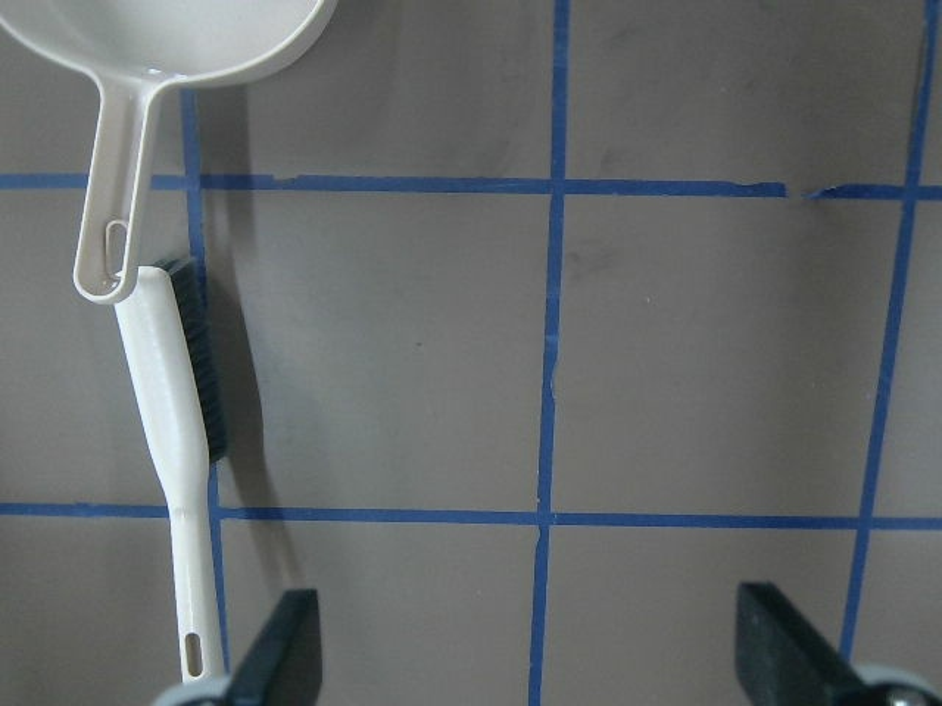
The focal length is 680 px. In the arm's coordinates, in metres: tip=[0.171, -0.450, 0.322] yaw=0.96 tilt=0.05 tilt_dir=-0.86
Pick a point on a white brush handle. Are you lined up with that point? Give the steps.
White brush handle: pixel (149, 315)
Spot straight below the gripper: (498, 370)
Gap right in the image: about -0.214 m
Gap up in the image: about 0.048 m
Image right, in the arm's axes = (cos(yaw), sin(yaw)) = (cos(0.96), sin(0.96)) = (0.574, 0.819)
Image up, in the arm's axes = (-sin(yaw), cos(yaw)) = (-0.819, 0.574)
Move = gap right * image right + gap up * image up = -0.214 * (0.574, 0.819) + 0.048 * (-0.819, 0.574) = (-0.162, -0.148) m
Goal = tip + move = (0.171, -0.450) + (-0.162, -0.148) = (0.009, -0.598) m
Length of the move = sqrt((-0.162)^2 + (-0.148)^2) = 0.219 m
Lined up (within 0.02 m)? 0.219 >= 0.02, so no
